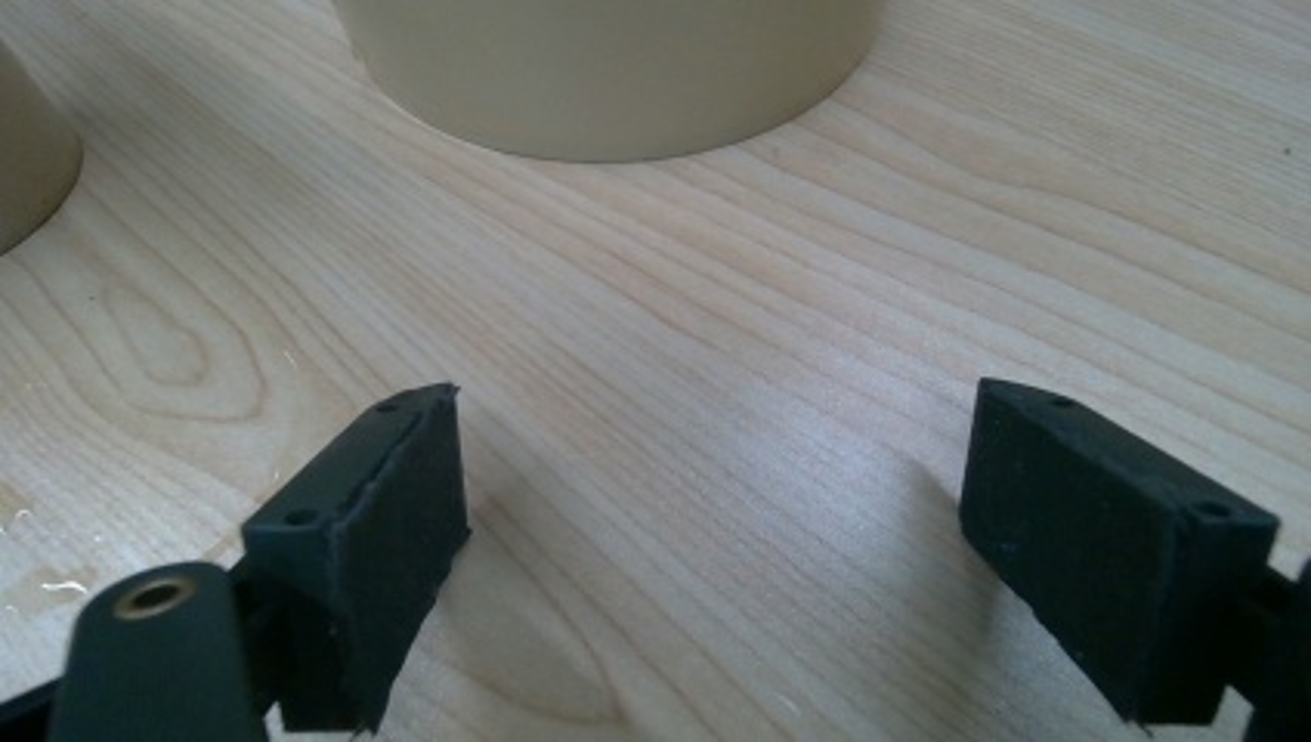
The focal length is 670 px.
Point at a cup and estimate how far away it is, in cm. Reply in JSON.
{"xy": [598, 81], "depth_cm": 12.2}
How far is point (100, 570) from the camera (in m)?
0.10
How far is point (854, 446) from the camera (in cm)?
10.9
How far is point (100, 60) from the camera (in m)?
0.16
